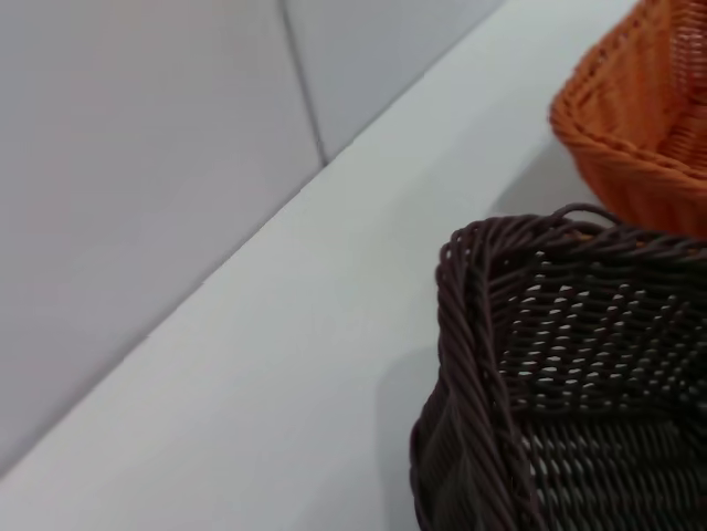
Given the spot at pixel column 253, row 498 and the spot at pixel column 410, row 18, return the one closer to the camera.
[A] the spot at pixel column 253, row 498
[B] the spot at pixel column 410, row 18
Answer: A
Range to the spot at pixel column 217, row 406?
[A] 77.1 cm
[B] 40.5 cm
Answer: B
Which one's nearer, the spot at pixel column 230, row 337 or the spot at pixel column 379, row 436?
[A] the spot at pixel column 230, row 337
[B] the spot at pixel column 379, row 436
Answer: B
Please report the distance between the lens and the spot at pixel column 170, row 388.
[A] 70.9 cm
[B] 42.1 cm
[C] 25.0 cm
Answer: B
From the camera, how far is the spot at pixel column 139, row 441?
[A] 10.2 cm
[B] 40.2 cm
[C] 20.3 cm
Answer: B
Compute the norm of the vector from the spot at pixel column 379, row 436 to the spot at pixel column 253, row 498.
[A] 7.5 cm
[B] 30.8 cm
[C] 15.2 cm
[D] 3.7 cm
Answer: A
